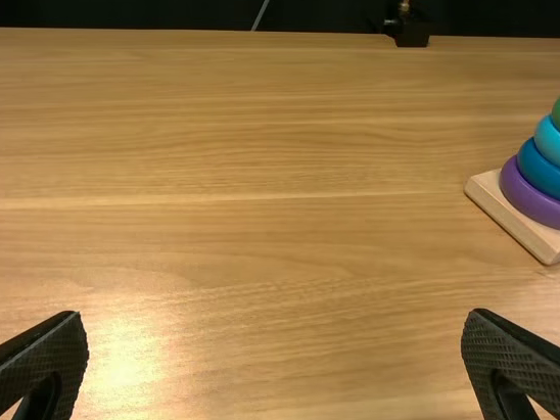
### what's the gap in depth from the spot at pixel 553,374 to the spot at pixel 472,281
(Unit: inches) Number only.
8.2

### what's the gap in depth from the spot at pixel 409,101 to the spot at pixel 227,39
(Unit: inches) Number only.
3.8

### what's the gap in depth from the spot at pixel 505,135 to the spot at pixel 377,36
(Unit: inches) Number only.
7.0

### I need the actual distance from the spot at pixel 505,135 to the spot at pixel 409,101, not the on-screen one. (Unit: inches) Number only.
4.1

### Please compute the straight-line distance between the spot at pixel 377,36 and the spot at pixel 553,374. (Unit: inches) Number only.
23.8

### what depth is the spot at pixel 395,360 at
(Unit: inches) Number only.
8.9

